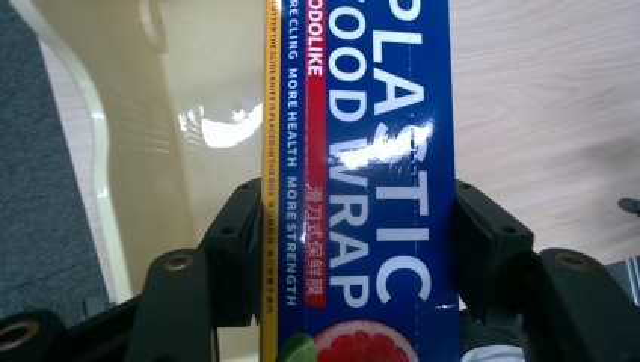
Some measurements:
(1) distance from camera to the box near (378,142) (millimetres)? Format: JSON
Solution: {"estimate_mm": 88}
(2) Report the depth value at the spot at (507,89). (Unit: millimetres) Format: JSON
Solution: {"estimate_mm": 411}
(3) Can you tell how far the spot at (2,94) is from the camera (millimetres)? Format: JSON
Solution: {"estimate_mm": 911}
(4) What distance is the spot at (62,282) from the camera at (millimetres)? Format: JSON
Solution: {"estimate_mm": 947}
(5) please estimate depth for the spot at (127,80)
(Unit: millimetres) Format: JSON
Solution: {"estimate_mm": 258}
